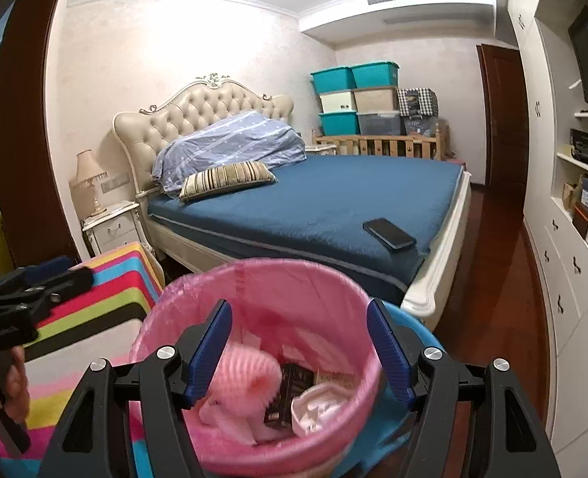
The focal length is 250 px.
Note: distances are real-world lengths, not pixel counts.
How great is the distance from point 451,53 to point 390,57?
0.999 metres

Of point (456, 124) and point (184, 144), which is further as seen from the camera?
point (456, 124)

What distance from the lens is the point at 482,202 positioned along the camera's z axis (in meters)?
2.372

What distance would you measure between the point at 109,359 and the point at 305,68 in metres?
3.845

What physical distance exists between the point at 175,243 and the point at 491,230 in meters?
2.618

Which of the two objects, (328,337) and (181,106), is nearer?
(328,337)

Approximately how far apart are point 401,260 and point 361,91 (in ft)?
9.648

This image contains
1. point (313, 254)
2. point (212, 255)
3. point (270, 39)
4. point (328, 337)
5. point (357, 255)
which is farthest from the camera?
point (270, 39)

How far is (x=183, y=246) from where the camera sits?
4.609 feet

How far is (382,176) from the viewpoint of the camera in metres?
1.274

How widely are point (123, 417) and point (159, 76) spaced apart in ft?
8.311

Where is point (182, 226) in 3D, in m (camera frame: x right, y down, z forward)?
(-0.637, -0.075, 1.325)

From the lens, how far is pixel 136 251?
45.7cm

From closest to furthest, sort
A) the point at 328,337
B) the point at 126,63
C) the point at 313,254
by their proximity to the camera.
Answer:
1. the point at 328,337
2. the point at 313,254
3. the point at 126,63

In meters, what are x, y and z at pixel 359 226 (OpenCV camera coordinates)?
(0.193, -0.037, 0.721)

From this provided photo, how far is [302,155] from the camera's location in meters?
2.242

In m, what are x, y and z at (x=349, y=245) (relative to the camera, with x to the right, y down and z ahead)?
(0.146, 0.018, 0.640)

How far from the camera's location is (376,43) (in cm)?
289.8

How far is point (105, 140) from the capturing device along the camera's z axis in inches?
58.15

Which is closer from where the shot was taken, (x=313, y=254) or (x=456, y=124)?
(x=313, y=254)

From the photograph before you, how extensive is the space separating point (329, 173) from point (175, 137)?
1.397 m

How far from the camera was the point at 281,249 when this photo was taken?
80.5 cm

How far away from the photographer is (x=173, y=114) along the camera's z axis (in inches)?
70.69
